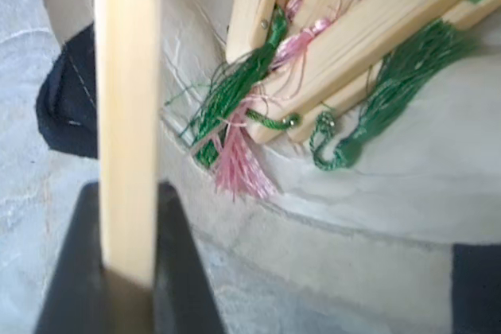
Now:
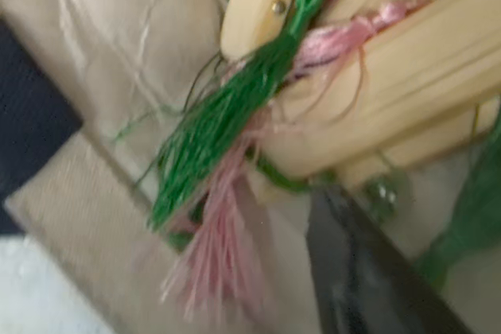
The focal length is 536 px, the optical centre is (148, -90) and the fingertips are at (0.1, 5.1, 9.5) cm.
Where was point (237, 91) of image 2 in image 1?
[243, 72]
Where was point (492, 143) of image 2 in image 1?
[378, 82]
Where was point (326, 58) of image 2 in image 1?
[288, 56]
